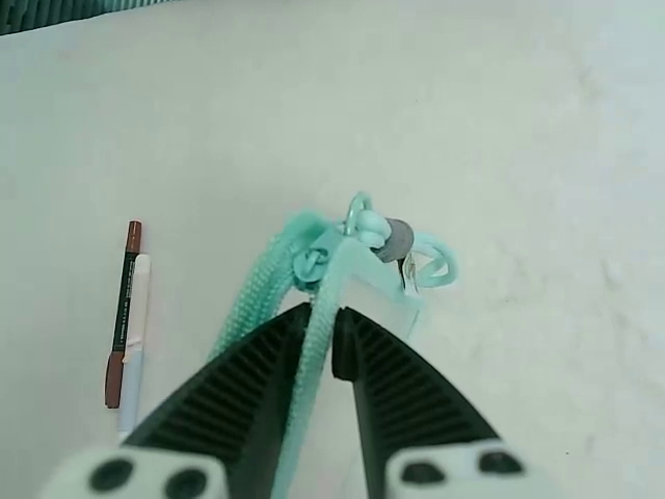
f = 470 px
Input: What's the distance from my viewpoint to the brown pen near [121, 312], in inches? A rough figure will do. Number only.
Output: 13
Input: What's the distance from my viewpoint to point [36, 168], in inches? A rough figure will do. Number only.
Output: 15
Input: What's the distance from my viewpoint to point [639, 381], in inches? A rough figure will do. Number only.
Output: 10
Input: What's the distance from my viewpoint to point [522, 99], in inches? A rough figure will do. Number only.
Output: 12
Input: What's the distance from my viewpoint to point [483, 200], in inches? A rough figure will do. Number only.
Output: 12
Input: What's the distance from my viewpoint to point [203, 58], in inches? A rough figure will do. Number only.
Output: 14
